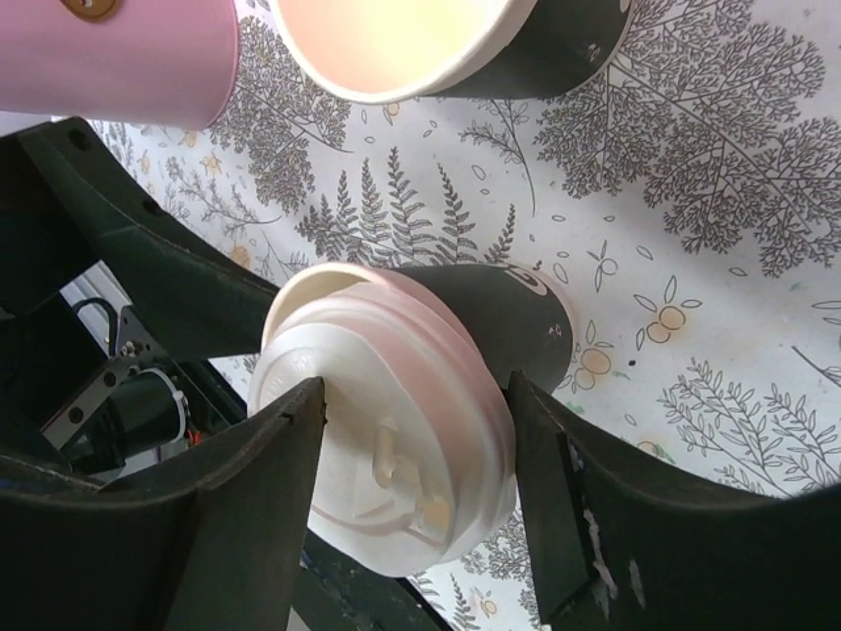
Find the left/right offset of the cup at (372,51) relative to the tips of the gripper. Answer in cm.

1.2 cm left.

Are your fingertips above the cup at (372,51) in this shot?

No.

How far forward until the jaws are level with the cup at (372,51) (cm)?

Around 6.8 cm.

